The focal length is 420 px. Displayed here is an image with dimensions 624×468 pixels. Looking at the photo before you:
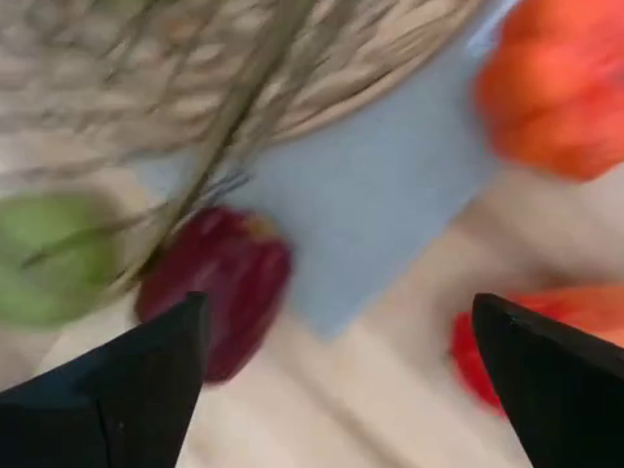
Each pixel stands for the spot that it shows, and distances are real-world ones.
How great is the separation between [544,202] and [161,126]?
20.0cm

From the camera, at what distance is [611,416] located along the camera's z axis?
6.5 cm

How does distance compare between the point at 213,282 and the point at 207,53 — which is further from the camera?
the point at 207,53

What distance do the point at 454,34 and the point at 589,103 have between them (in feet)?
0.253

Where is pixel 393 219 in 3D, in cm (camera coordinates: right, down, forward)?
(4.2, -0.8, 22.1)

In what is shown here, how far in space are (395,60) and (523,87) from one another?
65 millimetres

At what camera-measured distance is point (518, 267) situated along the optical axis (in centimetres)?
21.5

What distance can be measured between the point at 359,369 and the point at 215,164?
0.458ft

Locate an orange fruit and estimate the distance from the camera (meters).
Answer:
[584,85], 0.147 meters

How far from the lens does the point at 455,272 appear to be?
220mm

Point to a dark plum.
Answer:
(215, 293)

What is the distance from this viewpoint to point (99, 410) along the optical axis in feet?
0.187

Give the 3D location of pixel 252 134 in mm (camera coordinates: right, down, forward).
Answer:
(-30, -51, 215)

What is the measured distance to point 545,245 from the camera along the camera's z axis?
0.211 m

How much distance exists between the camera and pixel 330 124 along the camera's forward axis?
21.7cm

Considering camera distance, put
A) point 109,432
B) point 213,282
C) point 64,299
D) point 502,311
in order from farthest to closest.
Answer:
point 64,299 → point 213,282 → point 502,311 → point 109,432

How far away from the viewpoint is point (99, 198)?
24.6 centimetres

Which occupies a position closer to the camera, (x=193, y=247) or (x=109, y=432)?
(x=109, y=432)

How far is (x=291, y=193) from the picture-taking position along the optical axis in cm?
22.7
